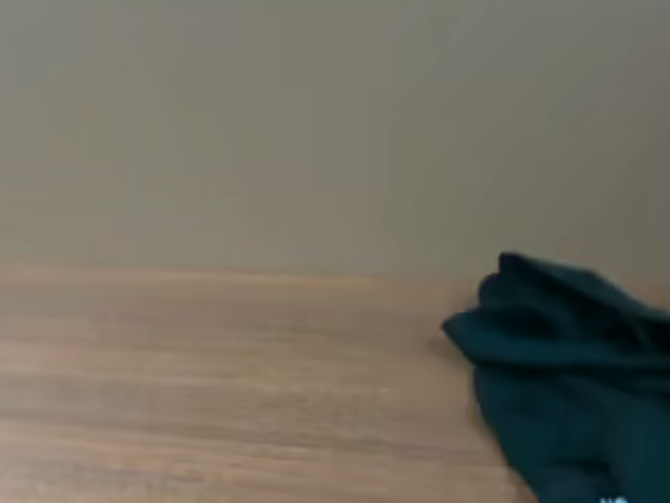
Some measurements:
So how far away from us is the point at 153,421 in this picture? 17.3 in
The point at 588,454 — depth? 15.4 in
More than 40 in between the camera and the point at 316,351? No
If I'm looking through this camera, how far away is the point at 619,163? 23.3 in
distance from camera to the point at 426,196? 24.0 in
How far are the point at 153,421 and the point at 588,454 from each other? 9.3 in
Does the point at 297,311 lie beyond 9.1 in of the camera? Yes
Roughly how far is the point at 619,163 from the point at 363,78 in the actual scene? 7.7 in
